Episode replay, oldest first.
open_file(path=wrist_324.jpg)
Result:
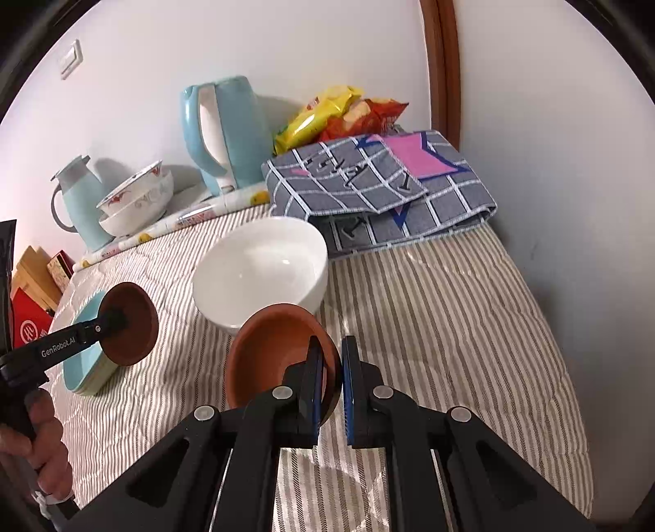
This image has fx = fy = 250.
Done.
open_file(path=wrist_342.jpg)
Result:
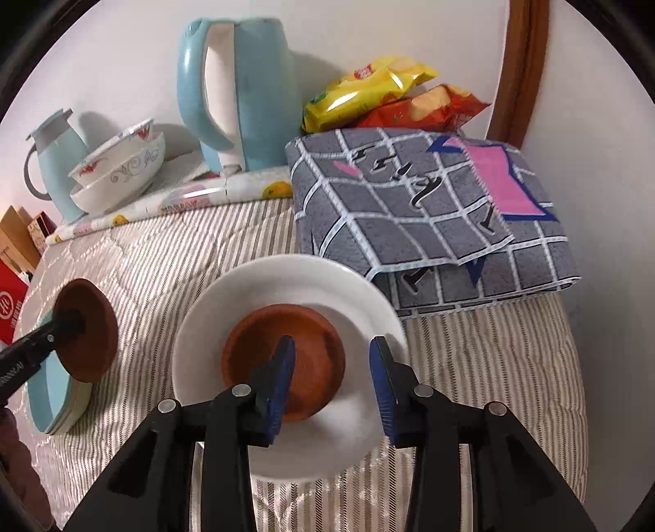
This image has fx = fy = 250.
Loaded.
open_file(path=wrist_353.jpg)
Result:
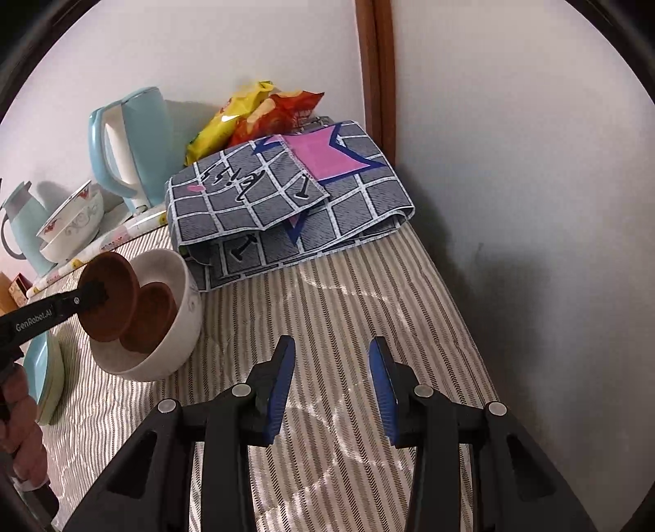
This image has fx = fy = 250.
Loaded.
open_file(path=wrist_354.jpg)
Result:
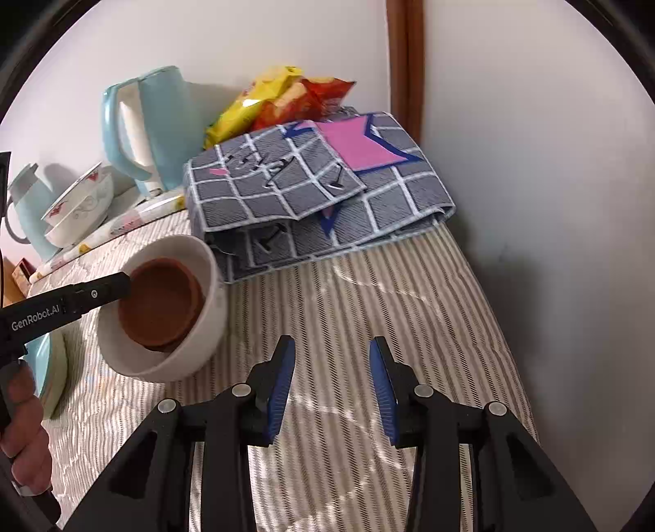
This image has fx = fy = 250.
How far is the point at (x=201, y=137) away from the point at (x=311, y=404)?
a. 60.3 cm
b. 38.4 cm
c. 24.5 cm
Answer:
b. 38.4 cm
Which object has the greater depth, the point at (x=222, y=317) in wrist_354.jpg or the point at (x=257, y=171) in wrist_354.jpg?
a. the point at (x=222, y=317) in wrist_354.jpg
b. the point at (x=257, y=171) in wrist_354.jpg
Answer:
b. the point at (x=257, y=171) in wrist_354.jpg
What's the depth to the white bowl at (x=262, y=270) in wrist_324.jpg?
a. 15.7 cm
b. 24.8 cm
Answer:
b. 24.8 cm
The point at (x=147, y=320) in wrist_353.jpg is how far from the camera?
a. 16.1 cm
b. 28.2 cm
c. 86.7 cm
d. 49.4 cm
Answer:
a. 16.1 cm
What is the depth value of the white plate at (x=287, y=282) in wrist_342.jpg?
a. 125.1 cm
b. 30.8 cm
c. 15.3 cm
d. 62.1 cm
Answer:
c. 15.3 cm
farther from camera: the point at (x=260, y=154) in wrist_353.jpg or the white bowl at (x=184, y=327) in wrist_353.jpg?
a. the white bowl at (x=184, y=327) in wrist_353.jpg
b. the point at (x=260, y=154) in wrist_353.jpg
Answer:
b. the point at (x=260, y=154) in wrist_353.jpg
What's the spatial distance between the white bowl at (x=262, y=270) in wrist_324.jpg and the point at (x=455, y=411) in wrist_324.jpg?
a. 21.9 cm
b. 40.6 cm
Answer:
a. 21.9 cm
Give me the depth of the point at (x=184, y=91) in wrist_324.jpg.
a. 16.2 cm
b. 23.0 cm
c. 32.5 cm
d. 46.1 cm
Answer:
b. 23.0 cm
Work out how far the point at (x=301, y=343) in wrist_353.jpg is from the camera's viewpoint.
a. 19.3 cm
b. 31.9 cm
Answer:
a. 19.3 cm
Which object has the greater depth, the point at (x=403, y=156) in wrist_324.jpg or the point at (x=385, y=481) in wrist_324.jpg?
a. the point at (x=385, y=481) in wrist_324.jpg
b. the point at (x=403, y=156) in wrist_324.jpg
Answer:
b. the point at (x=403, y=156) in wrist_324.jpg
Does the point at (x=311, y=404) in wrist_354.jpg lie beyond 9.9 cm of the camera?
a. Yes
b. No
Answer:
a. Yes
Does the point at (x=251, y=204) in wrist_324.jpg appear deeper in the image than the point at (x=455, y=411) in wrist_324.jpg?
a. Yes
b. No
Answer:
a. Yes
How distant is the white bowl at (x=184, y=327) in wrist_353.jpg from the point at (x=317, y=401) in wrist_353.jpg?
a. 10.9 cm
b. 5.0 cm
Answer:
a. 10.9 cm
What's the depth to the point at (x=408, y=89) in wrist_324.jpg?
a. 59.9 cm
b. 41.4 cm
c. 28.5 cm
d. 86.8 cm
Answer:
b. 41.4 cm
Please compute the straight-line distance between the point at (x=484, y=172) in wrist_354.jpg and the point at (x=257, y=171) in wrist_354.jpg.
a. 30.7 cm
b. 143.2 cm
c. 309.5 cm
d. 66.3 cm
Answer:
a. 30.7 cm
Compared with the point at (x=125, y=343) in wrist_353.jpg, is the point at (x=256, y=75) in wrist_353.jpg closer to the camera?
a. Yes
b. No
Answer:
b. No
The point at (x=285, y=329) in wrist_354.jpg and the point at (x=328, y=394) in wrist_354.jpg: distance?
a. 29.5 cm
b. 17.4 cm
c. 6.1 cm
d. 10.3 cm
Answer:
c. 6.1 cm
